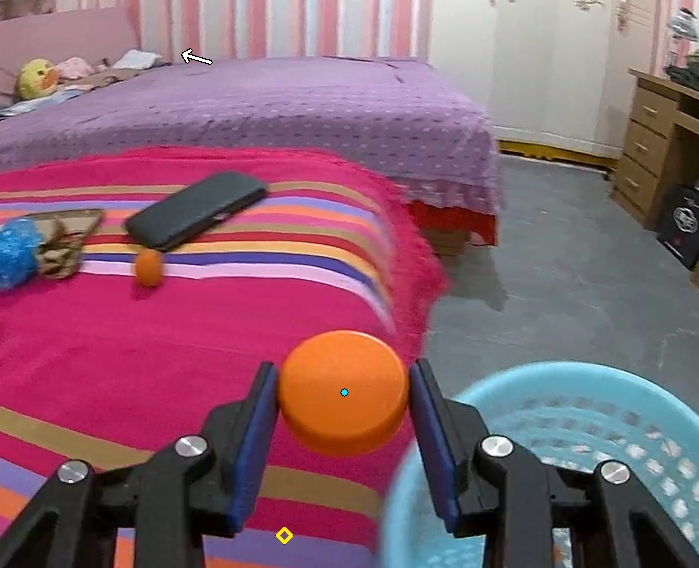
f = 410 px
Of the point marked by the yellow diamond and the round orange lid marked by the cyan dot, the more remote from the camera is the point marked by the yellow diamond.
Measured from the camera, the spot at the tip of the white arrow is two hundred sixty-one centimetres away.
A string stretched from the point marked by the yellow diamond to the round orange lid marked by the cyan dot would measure eleven centimetres.
